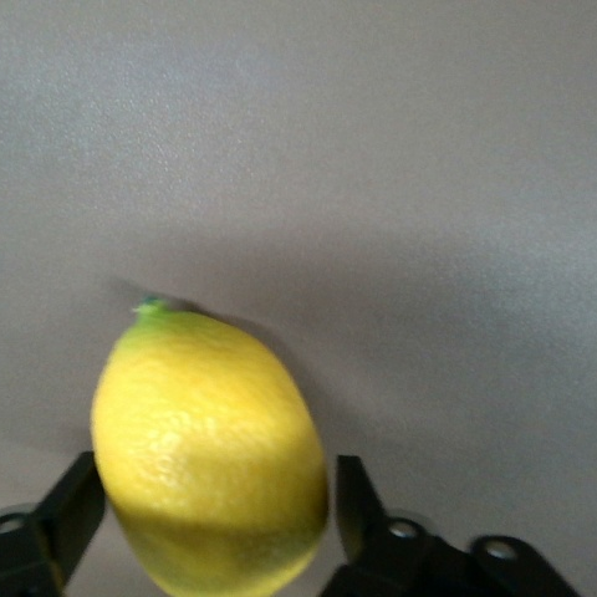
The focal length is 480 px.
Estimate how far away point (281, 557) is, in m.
0.12
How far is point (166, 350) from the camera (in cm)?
13.1
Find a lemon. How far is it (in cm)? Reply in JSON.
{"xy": [210, 460], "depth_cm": 11.6}
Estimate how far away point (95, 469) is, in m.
0.14
